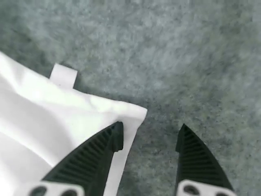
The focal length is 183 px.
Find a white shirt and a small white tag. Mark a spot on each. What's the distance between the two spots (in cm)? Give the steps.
White shirt: pixel (61, 110), depth ≈ 11.3 cm
Small white tag: pixel (63, 76), depth ≈ 11.3 cm
Offset across the image ≈ 2.1 cm
Depth offset = 11.3 − 11.3 = 0.0 cm
Straight-line distance = √(offset across the image² + depth offset²) = √(2.1² + 0.0²) = 2.1 cm
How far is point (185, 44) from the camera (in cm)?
12.0
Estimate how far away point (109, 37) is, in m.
0.114
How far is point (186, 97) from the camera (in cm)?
12.5
